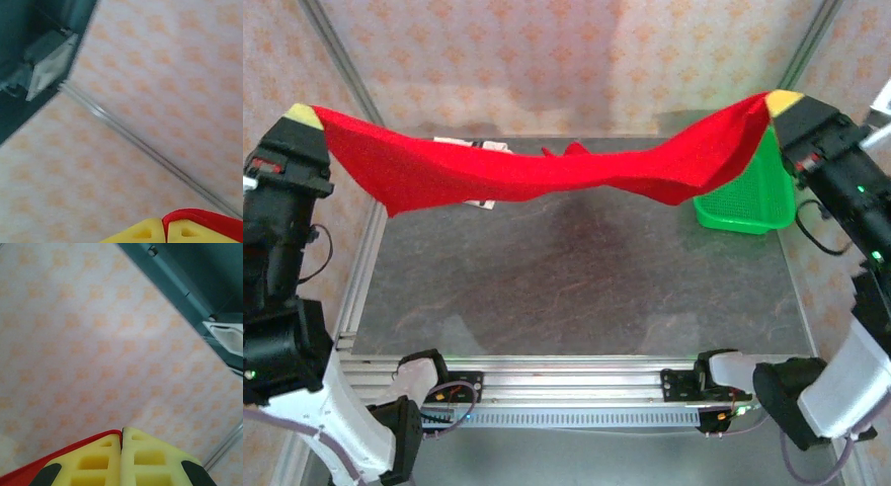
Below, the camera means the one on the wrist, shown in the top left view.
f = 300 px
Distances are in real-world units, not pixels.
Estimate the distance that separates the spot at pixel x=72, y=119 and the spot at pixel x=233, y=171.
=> 570 mm or so.
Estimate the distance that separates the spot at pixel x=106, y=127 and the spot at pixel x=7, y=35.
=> 3486 mm or so.
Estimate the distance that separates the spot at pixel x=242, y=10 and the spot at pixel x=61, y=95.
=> 678 mm or so.
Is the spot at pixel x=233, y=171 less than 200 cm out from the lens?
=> yes
